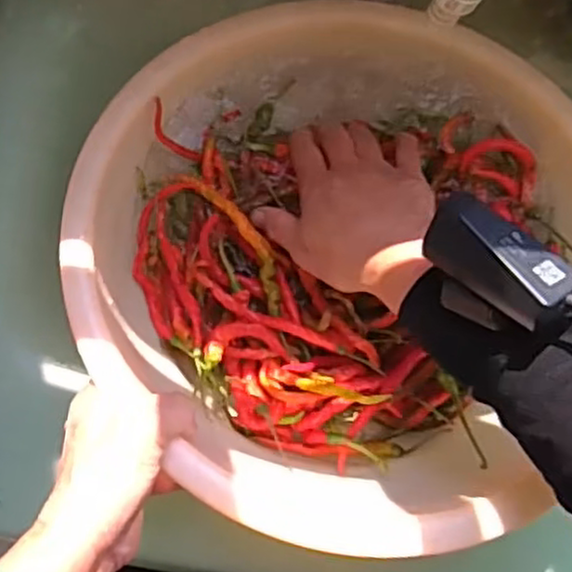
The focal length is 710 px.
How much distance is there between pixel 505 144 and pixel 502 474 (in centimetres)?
21.4

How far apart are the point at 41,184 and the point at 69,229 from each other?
3.85 inches

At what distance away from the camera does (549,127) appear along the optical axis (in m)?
0.484

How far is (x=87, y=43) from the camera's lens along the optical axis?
18.81 inches

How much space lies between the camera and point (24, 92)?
0.471 metres

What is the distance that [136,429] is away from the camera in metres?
0.349

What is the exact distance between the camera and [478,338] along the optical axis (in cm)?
34.2

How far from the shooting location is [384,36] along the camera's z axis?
1.613 feet

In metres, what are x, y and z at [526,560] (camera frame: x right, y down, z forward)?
(0.165, 0.192, 0.518)

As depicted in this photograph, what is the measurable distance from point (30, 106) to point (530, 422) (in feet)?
1.214

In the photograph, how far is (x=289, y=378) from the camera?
0.457 meters

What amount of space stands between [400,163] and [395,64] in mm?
76

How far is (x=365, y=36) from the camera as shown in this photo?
0.491 metres

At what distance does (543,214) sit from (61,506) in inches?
14.27

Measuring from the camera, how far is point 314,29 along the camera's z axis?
0.484 metres

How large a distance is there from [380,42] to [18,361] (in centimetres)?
33.0

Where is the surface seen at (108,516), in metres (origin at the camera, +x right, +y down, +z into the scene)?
(-0.086, 0.110, 0.330)

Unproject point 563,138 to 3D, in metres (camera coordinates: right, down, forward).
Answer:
(0.176, -0.096, 0.479)
